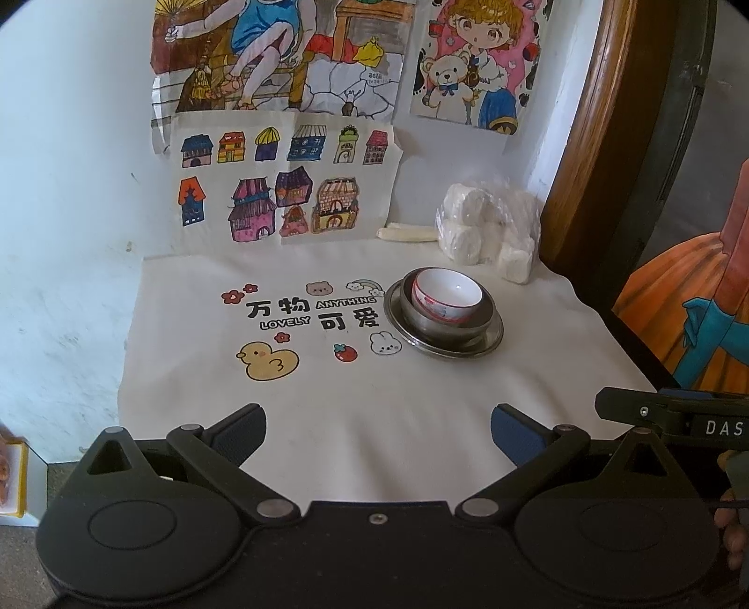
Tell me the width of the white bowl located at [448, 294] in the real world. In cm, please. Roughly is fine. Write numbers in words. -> Nine centimetres.
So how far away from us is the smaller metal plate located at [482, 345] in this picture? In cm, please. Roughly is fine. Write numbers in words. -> Forty-three centimetres.
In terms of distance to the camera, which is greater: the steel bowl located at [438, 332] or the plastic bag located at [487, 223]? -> The plastic bag.
